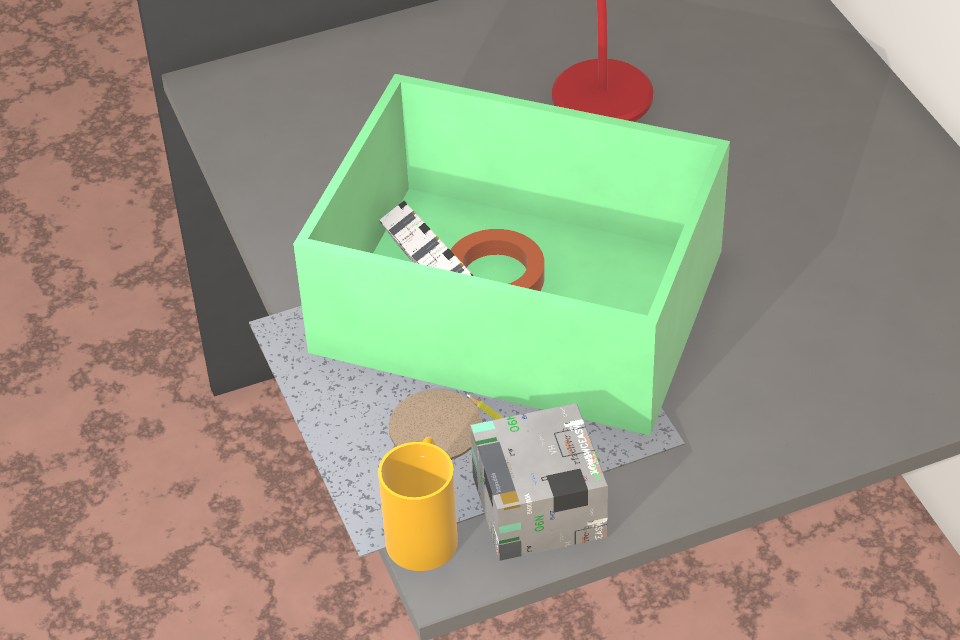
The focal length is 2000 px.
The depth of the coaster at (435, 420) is 2.17 m.
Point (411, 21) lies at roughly 2.68 m from the camera.
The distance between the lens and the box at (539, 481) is 2.00 m.
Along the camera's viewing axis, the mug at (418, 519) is 1.98 m out.
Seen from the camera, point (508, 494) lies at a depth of 1.99 m.
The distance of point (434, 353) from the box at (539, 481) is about 0.24 m.
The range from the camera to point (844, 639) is 2.71 m.
